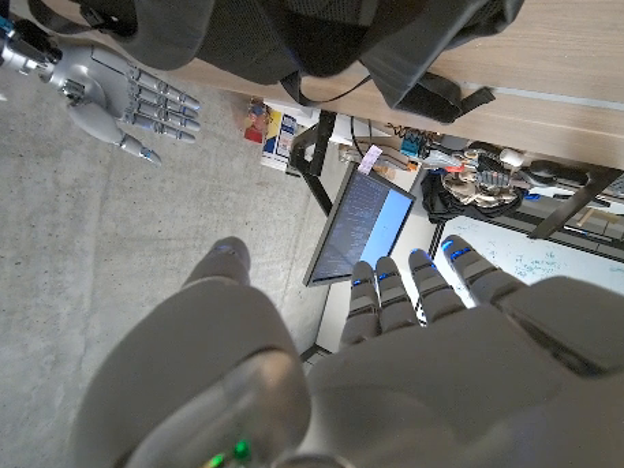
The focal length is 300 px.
the spot at (48,371) distance to camera	98.0 centimetres.
straight-line distance the spot at (48,371) to the spot at (90,354)	11.2 centimetres.
camera-to-spot at (426,81) distance	43.2 centimetres.
the spot at (145,168) distance from lens	106.5 centimetres.
closer to viewer the spot at (90,354) vs the spot at (232,203)	The spot at (90,354).
the spot at (74,243) depth estimate	94.9 centimetres.
